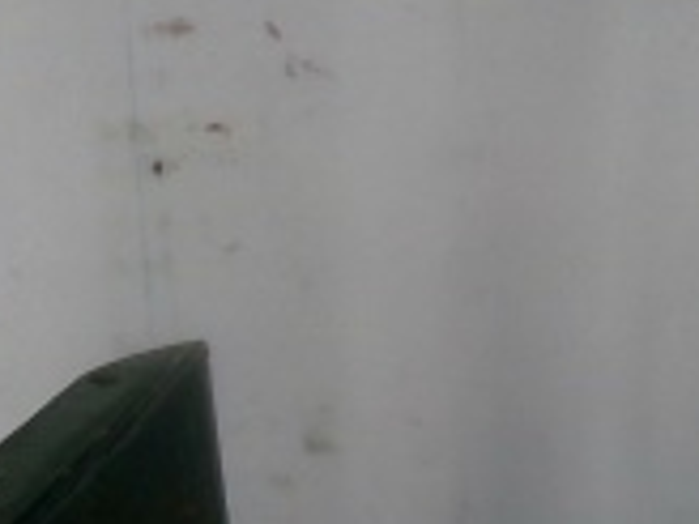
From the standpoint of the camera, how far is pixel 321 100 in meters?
0.22

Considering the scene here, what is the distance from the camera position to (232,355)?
233 mm

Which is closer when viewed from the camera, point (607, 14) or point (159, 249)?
point (607, 14)

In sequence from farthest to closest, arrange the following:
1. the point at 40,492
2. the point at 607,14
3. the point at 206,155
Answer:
the point at 206,155, the point at 607,14, the point at 40,492

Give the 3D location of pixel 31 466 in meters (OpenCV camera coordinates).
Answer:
(-0.024, 0.016, 0.075)

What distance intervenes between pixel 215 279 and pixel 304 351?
2.7 cm

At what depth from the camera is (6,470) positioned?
0.08 meters

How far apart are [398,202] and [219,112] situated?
4.6cm

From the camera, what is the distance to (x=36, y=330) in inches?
9.46

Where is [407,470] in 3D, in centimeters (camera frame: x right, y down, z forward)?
(1.5, 5.2, 22.9)

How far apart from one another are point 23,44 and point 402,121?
8.8cm

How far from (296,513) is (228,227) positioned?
7.3cm

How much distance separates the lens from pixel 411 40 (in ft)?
0.70

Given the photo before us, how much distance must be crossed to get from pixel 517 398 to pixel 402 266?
4.3 centimetres

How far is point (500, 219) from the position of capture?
0.711 ft

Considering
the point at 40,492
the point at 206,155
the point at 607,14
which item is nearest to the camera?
the point at 40,492

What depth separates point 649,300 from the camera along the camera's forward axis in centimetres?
21.3

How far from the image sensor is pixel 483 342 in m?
0.22

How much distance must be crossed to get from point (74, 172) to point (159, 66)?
0.107ft

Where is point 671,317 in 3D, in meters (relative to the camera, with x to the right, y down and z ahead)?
(0.077, 0.013, 0.213)

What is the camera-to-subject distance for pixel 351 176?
0.22 metres
